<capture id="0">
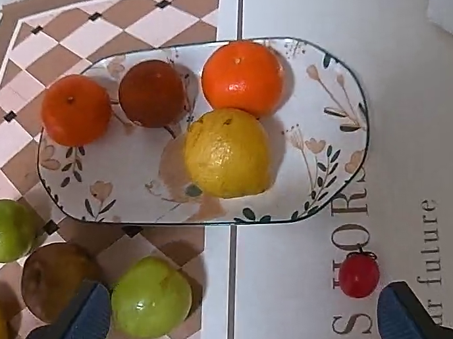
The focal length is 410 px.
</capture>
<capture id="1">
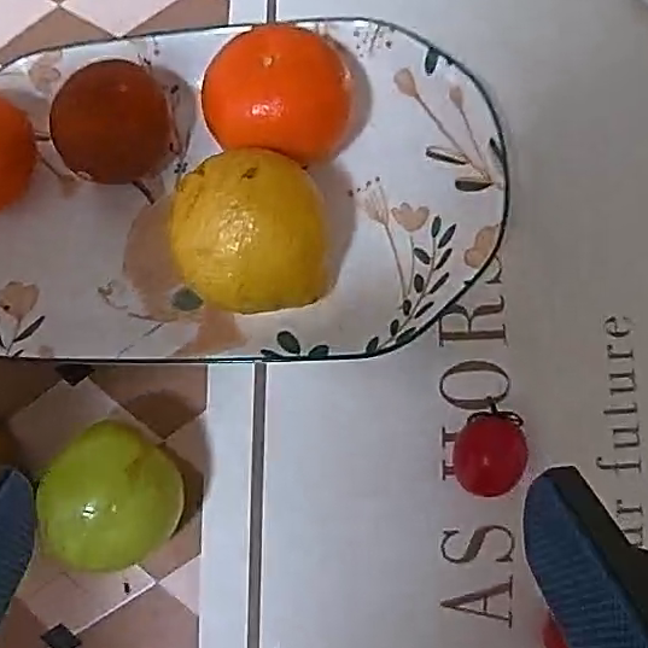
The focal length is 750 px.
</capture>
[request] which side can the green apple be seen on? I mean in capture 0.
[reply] left
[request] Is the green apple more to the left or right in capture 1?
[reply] left
